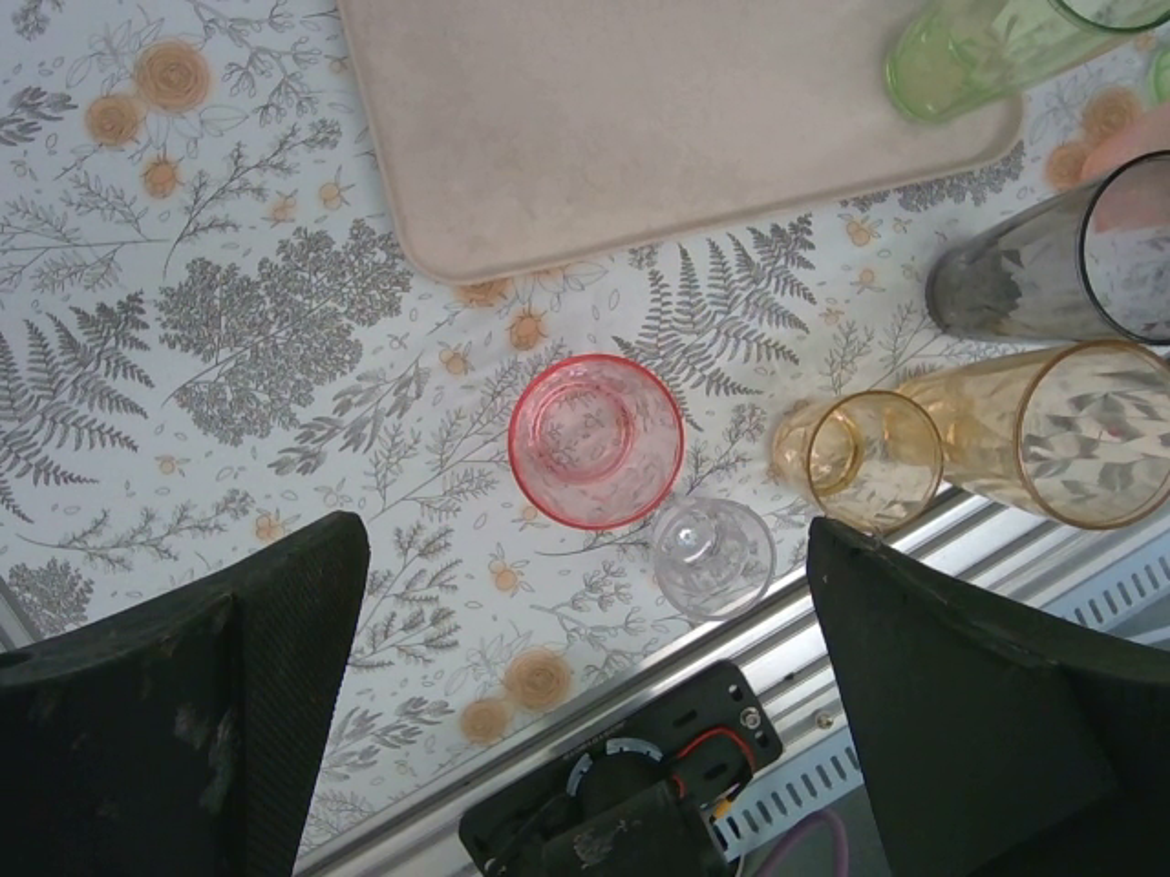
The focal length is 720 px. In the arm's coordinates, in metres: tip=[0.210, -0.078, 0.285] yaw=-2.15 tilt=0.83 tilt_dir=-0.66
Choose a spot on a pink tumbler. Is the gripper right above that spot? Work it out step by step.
Pink tumbler: at (596, 441)
Where the gripper would land: (551, 452)
Gap right in the picture ≈ 0.027 m
Gap up in the picture ≈ 0.006 m
Picture right, in the arm's axes = (cos(yaw), sin(yaw)) = (cos(-2.15), sin(-2.15)) = (-0.547, -0.837)
Picture up, in the arm's axes = (-sin(yaw), cos(yaw)) = (0.837, -0.547)
Move = gap right × picture right + gap up × picture up = 0.027 × (-0.547, -0.837) + 0.006 × (0.837, -0.547) = (-0.010, -0.026) m
New position = tip + move = (0.210, -0.078) + (-0.010, -0.026) = (0.200, -0.104) m
Length of the move = √((-0.010)² + (-0.026)²) = 0.028 m
Lined up (within 0.02 m)? 0.028 ≥ 0.02, so no
